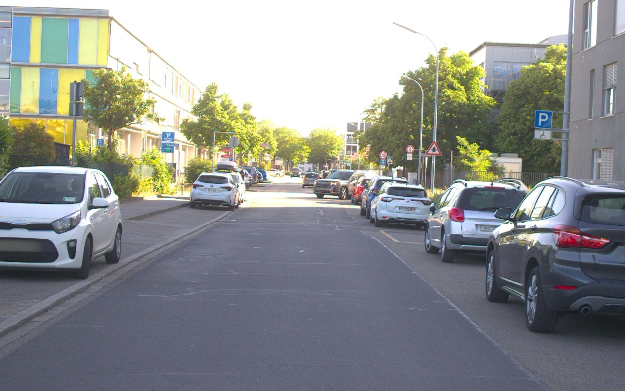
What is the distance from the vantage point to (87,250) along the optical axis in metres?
14.7

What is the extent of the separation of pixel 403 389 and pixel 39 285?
7.42 metres

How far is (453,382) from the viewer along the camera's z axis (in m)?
8.63

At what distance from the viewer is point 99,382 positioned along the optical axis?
8291 mm

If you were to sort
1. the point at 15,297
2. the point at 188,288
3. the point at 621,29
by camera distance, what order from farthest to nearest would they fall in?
the point at 621,29
the point at 188,288
the point at 15,297

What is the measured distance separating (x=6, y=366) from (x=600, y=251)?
218 inches

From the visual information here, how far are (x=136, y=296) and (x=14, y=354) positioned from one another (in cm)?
412

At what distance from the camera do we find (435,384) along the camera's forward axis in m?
8.45

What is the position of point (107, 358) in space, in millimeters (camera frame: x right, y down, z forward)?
(-1690, 1387, 9310)

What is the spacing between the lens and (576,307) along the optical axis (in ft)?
35.0

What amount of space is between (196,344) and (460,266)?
10458 millimetres

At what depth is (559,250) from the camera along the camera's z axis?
10.8 metres

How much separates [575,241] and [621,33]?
43907mm

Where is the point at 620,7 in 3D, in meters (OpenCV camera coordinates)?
(14.58, -8.59, 52.47)

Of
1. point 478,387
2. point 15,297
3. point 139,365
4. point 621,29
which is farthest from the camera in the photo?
point 621,29

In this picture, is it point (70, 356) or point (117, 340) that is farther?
point (117, 340)

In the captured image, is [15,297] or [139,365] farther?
[15,297]

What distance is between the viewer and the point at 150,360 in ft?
30.6

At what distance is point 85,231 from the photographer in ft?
48.2

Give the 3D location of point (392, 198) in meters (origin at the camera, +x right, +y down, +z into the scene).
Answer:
(2.57, 0.21, 34.80)

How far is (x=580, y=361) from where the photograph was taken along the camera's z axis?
10.00 metres

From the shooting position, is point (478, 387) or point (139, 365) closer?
point (478, 387)

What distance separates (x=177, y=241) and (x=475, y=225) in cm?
705
